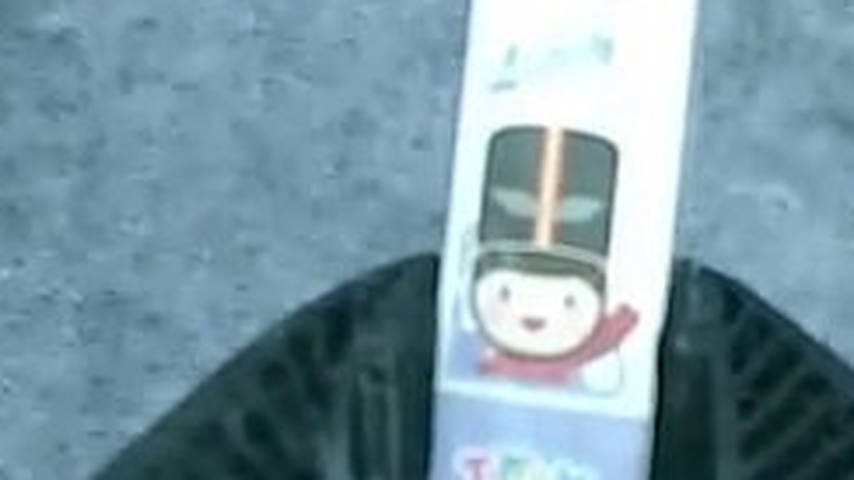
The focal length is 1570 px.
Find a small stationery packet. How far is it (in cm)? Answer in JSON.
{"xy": [582, 120], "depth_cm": 12.0}
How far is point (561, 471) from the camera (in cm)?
11.6
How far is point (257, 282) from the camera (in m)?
0.186
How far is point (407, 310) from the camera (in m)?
0.119
